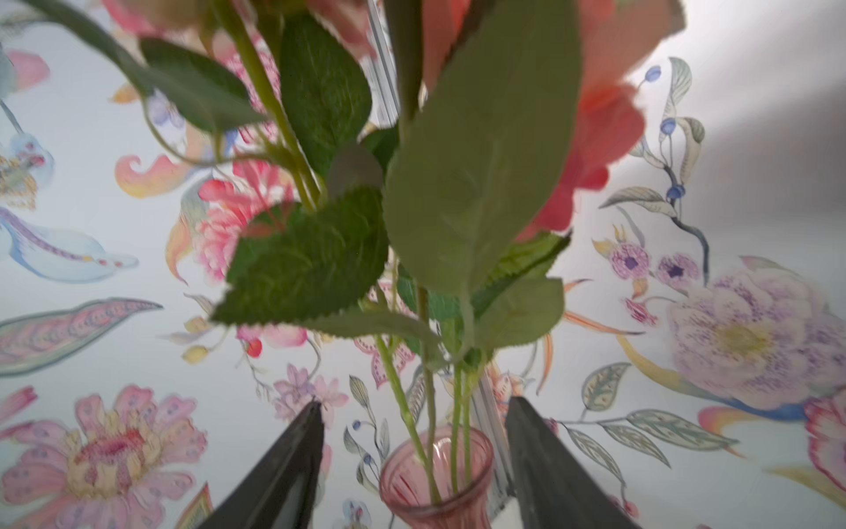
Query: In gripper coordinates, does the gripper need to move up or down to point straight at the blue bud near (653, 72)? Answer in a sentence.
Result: The gripper should go up.
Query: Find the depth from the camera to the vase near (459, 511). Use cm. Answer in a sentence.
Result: That's 19.5 cm.
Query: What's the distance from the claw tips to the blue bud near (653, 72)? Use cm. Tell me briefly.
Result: 35.2 cm.
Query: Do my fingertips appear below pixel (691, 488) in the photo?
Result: No.
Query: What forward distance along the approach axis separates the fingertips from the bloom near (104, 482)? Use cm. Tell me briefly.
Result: Something like 10.6 cm.
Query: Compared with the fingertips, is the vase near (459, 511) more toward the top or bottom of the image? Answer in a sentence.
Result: The vase near (459, 511) is closer to the bottom edge than the fingertips.
